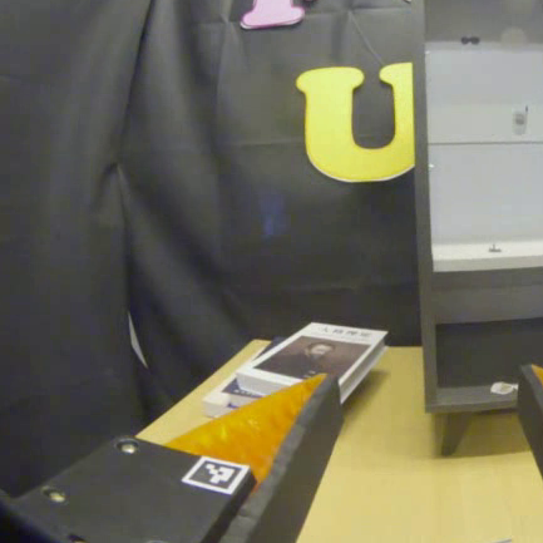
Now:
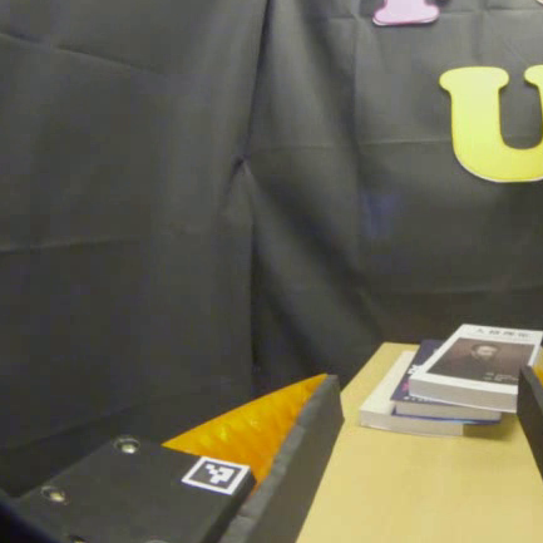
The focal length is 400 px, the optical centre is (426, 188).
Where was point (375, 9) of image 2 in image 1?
[244, 13]
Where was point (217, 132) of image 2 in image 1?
[94, 138]
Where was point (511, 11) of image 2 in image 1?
[375, 10]
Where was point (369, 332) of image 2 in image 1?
[236, 329]
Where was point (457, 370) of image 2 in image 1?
[282, 368]
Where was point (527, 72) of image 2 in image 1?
[382, 71]
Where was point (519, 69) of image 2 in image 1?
[375, 68]
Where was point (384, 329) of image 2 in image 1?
[251, 326]
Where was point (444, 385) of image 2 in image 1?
[263, 381]
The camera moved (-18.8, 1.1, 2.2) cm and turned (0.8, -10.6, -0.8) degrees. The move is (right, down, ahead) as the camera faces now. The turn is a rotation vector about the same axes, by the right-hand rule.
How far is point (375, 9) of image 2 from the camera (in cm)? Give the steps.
Same point in image 1: (244, 13)
Lens distortion: too large to triangulate
Estimated depth ≈ 105.3 cm
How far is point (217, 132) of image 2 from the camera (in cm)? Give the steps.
Same point in image 1: (94, 138)
Lens distortion: too large to triangulate
Estimated depth ≈ 90.6 cm
